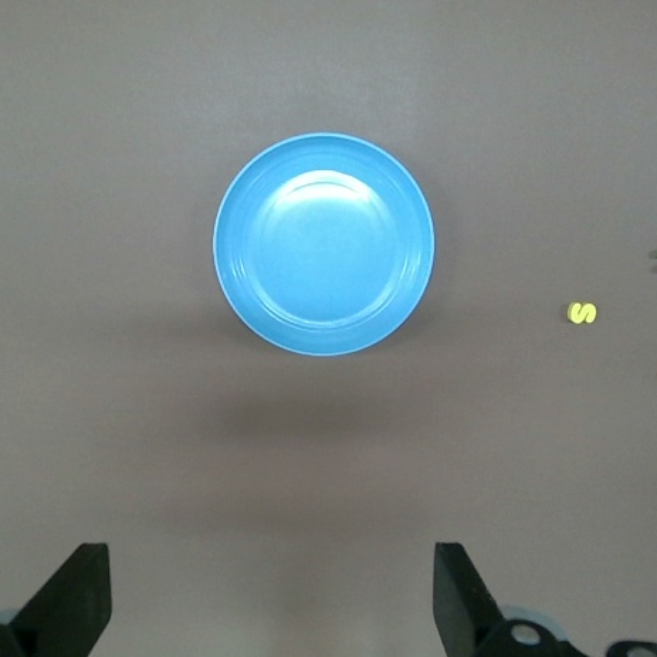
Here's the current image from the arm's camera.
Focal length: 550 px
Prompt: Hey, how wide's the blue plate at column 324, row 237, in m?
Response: 0.197 meters

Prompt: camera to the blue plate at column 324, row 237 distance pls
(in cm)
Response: 50.8 centimeters

